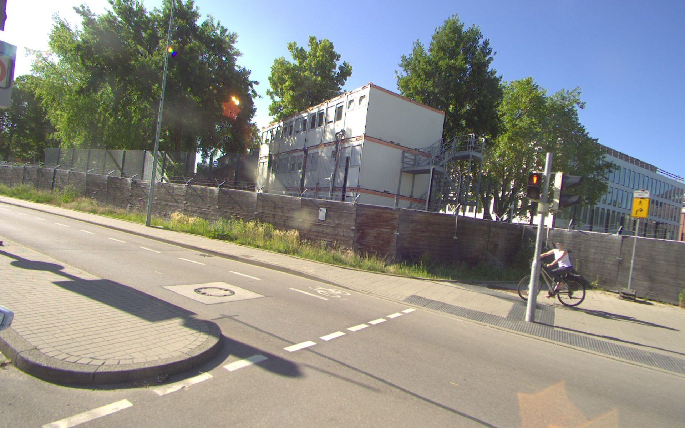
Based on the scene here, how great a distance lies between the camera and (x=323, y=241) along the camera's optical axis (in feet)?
41.6

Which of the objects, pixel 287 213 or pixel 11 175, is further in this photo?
pixel 11 175

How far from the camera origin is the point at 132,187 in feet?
65.6

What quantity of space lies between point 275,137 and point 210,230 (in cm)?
1742

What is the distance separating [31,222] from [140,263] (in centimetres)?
837

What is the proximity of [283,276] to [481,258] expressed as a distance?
8539 mm

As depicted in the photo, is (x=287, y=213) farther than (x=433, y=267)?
Yes

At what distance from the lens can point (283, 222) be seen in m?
14.2

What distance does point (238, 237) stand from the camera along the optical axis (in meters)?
14.3

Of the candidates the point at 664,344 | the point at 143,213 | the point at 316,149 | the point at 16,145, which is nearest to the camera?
the point at 664,344

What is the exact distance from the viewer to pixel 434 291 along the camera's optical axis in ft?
30.4

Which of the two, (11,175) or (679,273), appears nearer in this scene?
(679,273)

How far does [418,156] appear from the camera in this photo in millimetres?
21620

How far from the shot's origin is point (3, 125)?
174 feet

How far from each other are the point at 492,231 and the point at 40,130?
237 ft

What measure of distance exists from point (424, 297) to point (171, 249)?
7.90 metres

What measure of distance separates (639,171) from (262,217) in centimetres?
7760

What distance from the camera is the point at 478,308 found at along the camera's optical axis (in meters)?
8.09

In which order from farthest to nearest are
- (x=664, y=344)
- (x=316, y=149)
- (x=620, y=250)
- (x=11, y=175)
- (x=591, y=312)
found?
(x=11, y=175) → (x=316, y=149) → (x=620, y=250) → (x=591, y=312) → (x=664, y=344)

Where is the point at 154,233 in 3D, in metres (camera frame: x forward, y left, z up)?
(13.86, 7.46, -0.38)

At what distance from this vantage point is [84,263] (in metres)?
7.16

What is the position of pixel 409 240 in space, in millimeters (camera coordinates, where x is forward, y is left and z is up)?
(12308, -2283, -560)

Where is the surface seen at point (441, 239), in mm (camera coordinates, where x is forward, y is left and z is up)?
(12821, -3559, -550)
